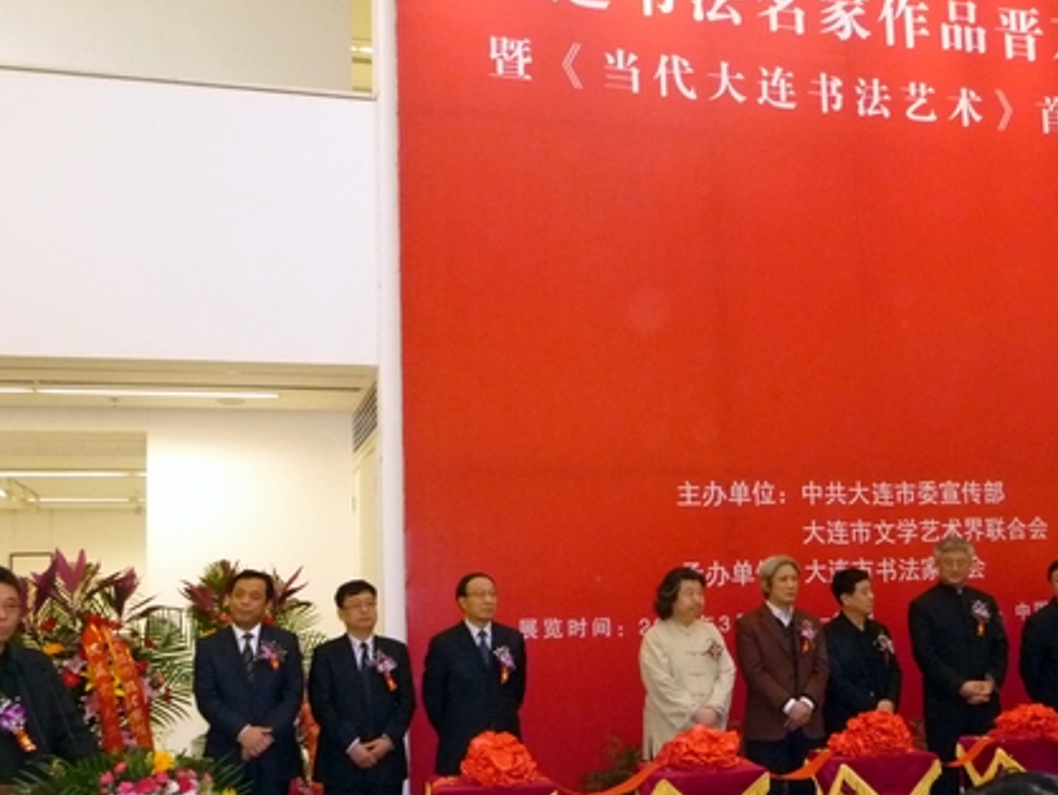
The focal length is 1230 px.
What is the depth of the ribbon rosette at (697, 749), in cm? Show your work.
Opposite edges: (654, 755), (741, 755)
Physical size ≈ 31.6 cm
Size in the image = 741 - 654 = 87 px
Depth = focal length × physical size / size in the image = 1230 × 31.6 / 87 = 446.8 cm
